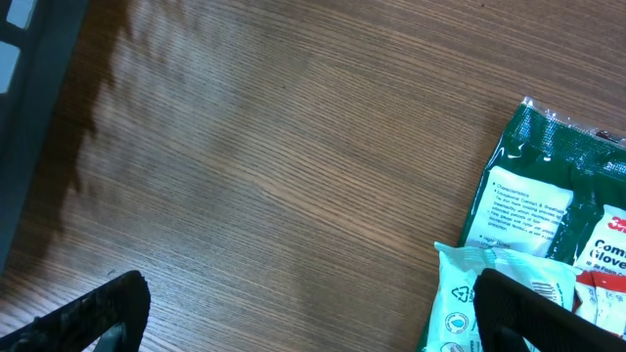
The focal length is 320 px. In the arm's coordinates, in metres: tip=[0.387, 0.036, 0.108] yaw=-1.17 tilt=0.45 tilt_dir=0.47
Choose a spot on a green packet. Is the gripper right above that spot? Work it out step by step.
Green packet: at (546, 213)
Spot straight below the gripper: (318, 225)
Error right in the image: about 0.145 m
Error up in the image: about 0.011 m
Image right, in the arm's axes = (cos(yaw), sin(yaw)) = (cos(-1.17), sin(-1.17)) = (0.390, -0.921)
Image up, in the arm's axes = (-sin(yaw), cos(yaw)) = (0.921, 0.390)
Move = error right * image right + error up * image up = 0.145 * (0.390, -0.921) + 0.011 * (0.921, 0.390) = (0.067, -0.129) m
New position = tip + move = (0.387, 0.036) + (0.067, -0.129) = (0.454, -0.093) m
Length of the move = sqrt(0.067^2 + (-0.129)^2) = 0.145 m
Lined up (within 0.02 m)? 0.145 >= 0.02, so no
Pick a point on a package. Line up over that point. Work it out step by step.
Package: at (546, 275)
Spot straight below the gripper: (318, 225)
Error right in the image: about 0.136 m
Error up in the image: about -0.024 m
Image right, in the arm's axes = (cos(yaw), sin(yaw)) = (cos(-1.17), sin(-1.17)) = (0.390, -0.921)
Image up, in the arm's axes = (-sin(yaw), cos(yaw)) = (0.921, 0.390)
Move = error right * image right + error up * image up = 0.136 * (0.390, -0.921) + (-0.024) * (0.921, 0.390) = (0.031, -0.135) m
New position = tip + move = (0.387, 0.036) + (0.031, -0.135) = (0.418, -0.099) m
Length of the move = sqrt(0.031^2 + (-0.135)^2) = 0.139 m
Lined up to begin with (within 0.02 m)? 0.139 >= 0.02, so no
